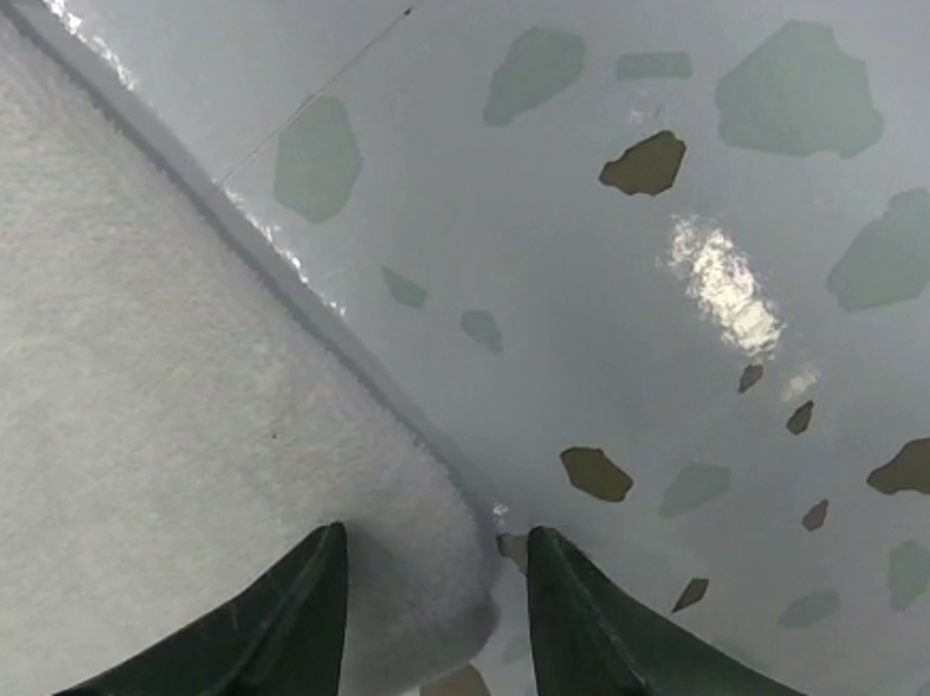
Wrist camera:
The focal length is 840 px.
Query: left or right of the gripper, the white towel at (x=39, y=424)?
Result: left
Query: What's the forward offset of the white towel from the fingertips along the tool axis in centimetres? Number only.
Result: 1.7
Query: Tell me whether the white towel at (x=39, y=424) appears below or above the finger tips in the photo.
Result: above
